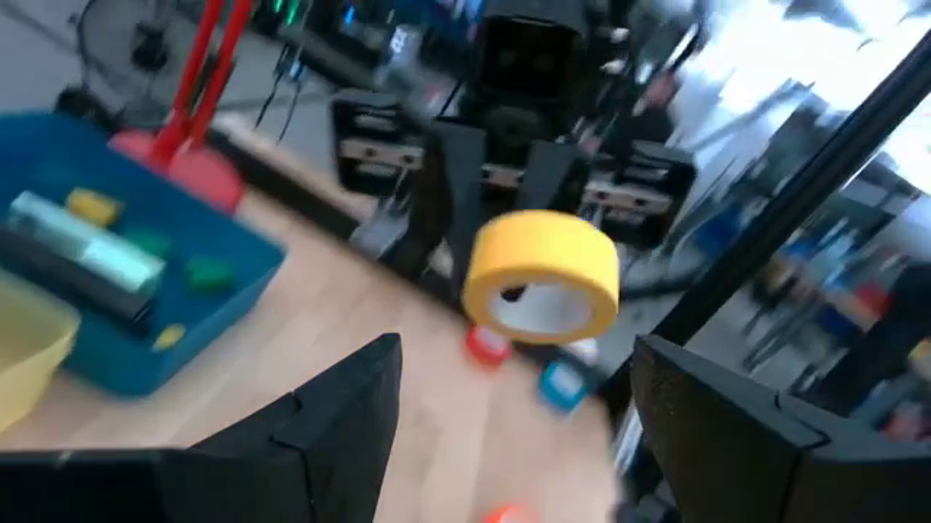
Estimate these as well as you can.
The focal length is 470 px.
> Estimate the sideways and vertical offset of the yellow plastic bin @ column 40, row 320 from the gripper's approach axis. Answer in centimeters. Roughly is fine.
Go 27 centimeters to the left and 7 centimeters down.
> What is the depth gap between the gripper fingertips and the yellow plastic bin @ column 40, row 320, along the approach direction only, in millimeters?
Around 158 millimeters to go.
